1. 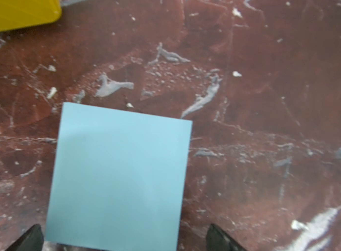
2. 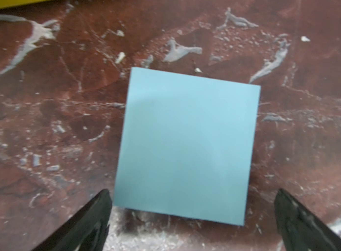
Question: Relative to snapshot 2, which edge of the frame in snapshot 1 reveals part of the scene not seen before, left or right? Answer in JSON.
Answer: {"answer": "right"}

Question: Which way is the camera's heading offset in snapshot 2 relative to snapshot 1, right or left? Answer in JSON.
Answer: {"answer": "left"}

